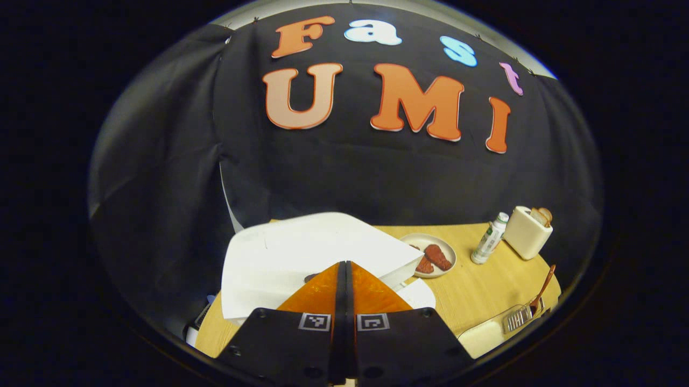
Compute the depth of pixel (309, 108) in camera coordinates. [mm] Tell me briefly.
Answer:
541 mm or so.
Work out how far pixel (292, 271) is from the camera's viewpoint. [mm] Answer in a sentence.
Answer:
It's roughly 188 mm from the lens.
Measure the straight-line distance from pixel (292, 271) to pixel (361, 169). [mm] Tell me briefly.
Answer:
Approximately 510 mm.
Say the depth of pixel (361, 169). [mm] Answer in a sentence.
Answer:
It's roughly 631 mm from the lens.
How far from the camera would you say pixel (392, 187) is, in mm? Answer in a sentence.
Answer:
Pixel (392, 187) sits about 650 mm away.
